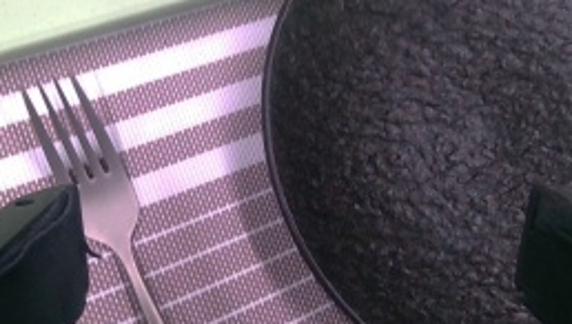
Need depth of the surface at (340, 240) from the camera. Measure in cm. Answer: 17.9 cm
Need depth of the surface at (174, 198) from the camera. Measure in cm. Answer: 18.3 cm
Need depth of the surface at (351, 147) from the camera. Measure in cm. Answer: 19.3 cm
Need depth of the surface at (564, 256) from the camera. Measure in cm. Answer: 8.4 cm
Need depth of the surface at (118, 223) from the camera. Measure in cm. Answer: 17.4 cm
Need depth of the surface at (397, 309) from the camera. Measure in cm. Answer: 17.9 cm
